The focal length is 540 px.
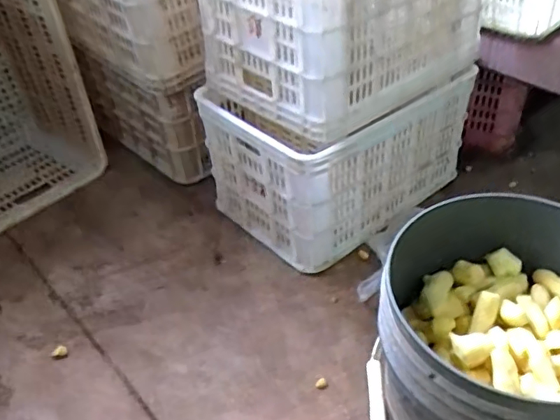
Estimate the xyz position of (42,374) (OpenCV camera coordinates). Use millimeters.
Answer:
(-418, 294, 1015)

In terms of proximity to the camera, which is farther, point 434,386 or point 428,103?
point 428,103

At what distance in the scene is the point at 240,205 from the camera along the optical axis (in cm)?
124.1

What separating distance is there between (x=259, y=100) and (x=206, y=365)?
0.482 meters

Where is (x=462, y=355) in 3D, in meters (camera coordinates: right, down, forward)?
(0.213, 0.170, 0.611)

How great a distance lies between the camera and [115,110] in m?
1.460

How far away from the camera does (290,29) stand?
0.891 m

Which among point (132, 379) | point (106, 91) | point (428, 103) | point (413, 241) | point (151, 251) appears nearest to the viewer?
point (413, 241)

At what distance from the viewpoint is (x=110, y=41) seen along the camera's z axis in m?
1.206

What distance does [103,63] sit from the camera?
133.6cm

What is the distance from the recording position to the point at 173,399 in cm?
90.6

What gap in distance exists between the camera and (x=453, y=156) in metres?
1.289

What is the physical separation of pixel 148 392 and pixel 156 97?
0.628m

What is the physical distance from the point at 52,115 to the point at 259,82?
65.3 centimetres

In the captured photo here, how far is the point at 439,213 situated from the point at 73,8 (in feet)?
3.317

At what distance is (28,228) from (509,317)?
1.083 m

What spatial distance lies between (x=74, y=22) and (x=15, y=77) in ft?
0.726

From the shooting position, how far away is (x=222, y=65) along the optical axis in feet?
3.545

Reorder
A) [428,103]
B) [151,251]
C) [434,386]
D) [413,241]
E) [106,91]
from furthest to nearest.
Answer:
[106,91]
[151,251]
[428,103]
[413,241]
[434,386]

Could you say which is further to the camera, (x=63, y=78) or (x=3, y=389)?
(x=63, y=78)

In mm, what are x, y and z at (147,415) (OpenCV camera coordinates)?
(-210, 331, 893)

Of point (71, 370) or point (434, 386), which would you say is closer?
point (434, 386)

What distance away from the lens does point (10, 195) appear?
1369 millimetres
